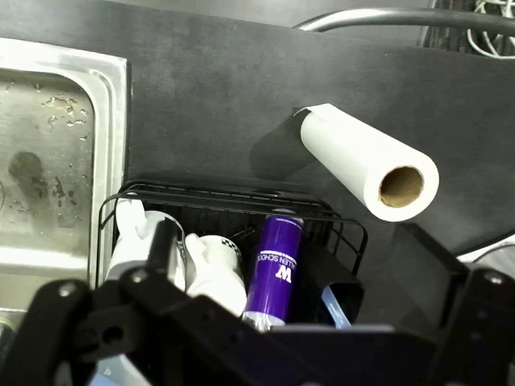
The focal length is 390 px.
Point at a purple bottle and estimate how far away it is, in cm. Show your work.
Location: (273, 266)
Edges: (253, 268), (294, 277)
Size in the image = sqrt((294 - 253)**2 + (277 - 268)**2) = 42 px
Real size ~ 4.6 cm
Distance = focal length * real size / size in the image = 390 * 4.6 / 42 = 42.7 cm
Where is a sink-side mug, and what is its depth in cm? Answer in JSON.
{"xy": [129, 251], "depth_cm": 41.1}
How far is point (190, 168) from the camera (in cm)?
53.3
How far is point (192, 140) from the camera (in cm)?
51.9
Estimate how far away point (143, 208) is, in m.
0.520
